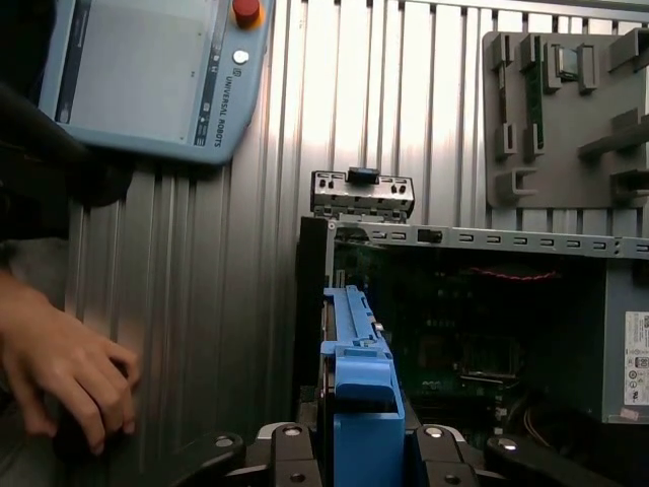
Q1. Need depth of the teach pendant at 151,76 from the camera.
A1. 17.3 in from the camera.

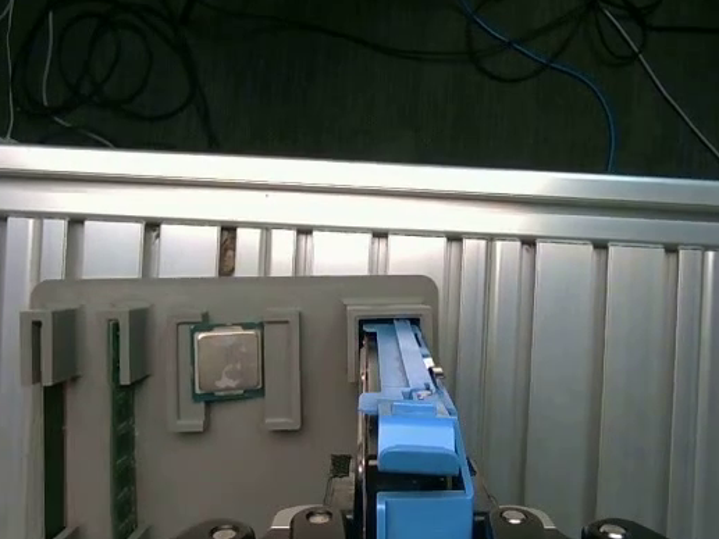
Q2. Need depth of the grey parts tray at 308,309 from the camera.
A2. 11.1 in from the camera.

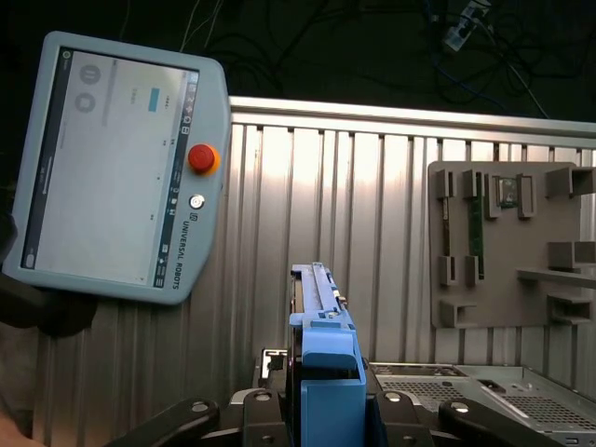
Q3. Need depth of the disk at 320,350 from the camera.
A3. 4.3 in from the camera.

